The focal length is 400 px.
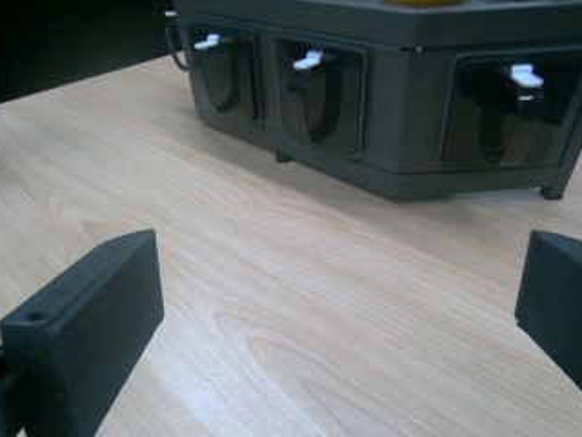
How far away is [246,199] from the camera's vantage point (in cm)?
35.1

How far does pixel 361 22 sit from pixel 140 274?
0.762 feet

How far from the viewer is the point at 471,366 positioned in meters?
0.204

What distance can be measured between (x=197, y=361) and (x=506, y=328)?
176 mm

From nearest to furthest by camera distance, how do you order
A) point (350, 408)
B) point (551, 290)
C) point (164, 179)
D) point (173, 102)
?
point (551, 290)
point (350, 408)
point (164, 179)
point (173, 102)

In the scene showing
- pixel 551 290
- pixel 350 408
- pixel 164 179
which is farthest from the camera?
pixel 164 179

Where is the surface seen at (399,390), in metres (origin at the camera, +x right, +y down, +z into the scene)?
(0.055, 0.087, 0.198)

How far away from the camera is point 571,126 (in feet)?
0.886

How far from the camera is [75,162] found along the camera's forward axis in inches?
16.75

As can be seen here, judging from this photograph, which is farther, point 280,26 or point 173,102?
point 173,102

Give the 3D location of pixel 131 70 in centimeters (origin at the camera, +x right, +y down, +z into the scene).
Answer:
(-27.5, -25.6, 68.9)

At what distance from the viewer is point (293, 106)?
12.07 inches

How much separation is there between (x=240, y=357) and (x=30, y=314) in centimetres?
17.3

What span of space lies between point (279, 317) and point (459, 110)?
0.592 ft

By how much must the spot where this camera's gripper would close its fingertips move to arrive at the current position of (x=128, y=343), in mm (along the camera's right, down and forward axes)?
(-45, 19, -30)

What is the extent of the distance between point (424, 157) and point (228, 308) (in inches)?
6.87

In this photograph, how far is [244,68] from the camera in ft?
1.156

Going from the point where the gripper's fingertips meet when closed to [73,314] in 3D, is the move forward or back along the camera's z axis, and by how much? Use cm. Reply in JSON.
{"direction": "back", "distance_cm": 4.8}

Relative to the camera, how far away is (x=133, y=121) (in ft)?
1.666

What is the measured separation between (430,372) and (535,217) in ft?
0.551

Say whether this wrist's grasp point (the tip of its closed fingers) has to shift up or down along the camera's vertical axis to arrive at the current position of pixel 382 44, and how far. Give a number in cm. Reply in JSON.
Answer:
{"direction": "up", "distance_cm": 11.9}

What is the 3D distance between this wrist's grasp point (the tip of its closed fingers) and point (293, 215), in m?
0.213

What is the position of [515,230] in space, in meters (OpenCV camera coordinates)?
(0.166, 0.009, 0.286)

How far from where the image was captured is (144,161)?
1.391 feet

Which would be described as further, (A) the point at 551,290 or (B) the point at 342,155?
(B) the point at 342,155

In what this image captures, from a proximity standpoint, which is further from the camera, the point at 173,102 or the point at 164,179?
the point at 173,102

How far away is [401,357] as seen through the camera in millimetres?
212
